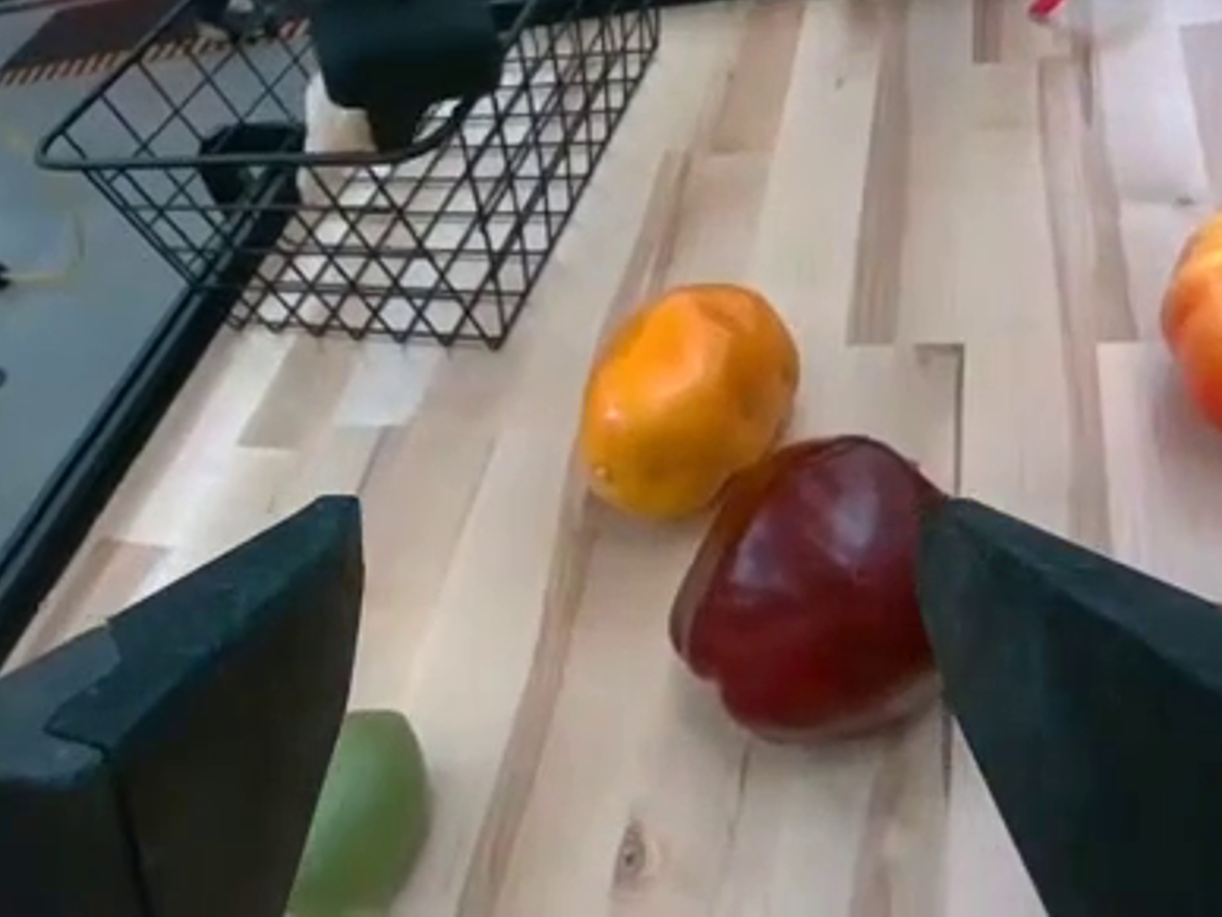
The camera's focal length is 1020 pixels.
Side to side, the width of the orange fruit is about 0.07 meters.
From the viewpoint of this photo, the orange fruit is 0.32 meters away.
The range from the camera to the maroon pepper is 0.26 meters.
